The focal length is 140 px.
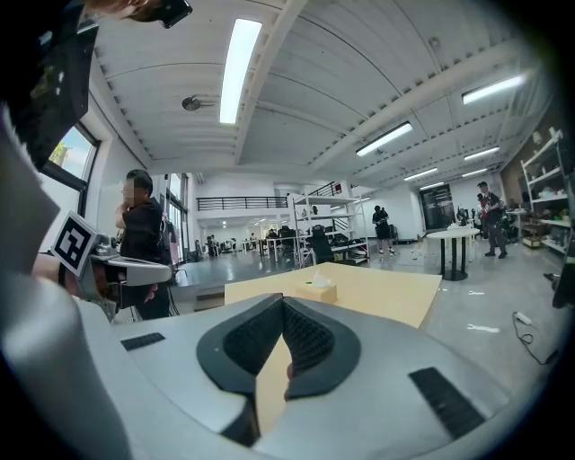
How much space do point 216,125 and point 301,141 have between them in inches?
60.07

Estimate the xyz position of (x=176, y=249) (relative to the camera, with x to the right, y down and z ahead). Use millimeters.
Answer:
(-2530, 436, 2682)

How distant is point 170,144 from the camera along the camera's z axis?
1.667m

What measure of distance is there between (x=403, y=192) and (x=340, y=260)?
4.438m

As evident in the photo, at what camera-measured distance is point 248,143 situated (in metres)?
2.187

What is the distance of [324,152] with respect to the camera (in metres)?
2.716

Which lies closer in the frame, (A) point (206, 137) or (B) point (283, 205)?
(A) point (206, 137)

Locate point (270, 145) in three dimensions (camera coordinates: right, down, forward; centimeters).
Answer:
(-26.6, -163.3, 234.0)

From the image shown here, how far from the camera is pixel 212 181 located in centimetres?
421.8

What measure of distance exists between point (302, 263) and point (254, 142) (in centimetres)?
266.3

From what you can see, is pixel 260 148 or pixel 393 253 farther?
pixel 393 253

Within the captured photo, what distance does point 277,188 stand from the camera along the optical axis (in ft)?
16.612

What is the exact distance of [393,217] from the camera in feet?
14.730

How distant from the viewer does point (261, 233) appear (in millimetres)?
5070

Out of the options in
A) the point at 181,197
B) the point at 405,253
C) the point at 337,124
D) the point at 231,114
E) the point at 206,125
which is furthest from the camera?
the point at 181,197

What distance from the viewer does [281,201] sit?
500.8cm

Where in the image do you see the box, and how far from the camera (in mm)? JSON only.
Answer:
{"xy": [317, 289], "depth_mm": 532}

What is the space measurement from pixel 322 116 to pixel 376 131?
1.157 metres
